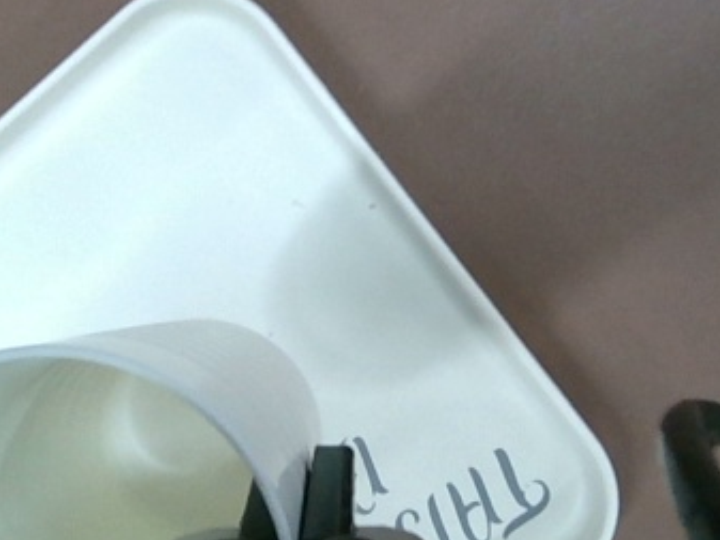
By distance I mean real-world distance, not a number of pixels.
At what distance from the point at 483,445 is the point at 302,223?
3.51 inches

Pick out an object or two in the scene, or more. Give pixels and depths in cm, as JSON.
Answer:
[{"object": "tray", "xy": [206, 163], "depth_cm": 25.9}, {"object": "cup wall", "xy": [58, 462], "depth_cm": 19.1}]

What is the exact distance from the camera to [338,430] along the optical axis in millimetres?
270

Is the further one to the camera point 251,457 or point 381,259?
point 381,259

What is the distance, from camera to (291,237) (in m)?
0.26

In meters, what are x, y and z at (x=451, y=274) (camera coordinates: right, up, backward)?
(0.028, -0.001, -0.254)

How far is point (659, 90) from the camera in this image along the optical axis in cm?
23.7

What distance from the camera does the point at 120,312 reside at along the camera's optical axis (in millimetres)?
273

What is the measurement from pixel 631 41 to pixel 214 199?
135 mm

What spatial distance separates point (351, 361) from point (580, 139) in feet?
0.32

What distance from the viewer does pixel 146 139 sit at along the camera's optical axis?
260mm

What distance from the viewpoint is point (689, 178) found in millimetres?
241

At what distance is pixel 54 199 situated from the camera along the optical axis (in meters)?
0.27

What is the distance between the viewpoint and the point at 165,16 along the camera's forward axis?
0.818 ft

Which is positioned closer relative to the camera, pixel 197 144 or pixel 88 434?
pixel 88 434

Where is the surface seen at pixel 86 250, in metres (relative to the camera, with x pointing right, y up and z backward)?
(-0.090, 0.007, -0.271)

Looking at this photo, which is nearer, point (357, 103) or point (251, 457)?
point (251, 457)
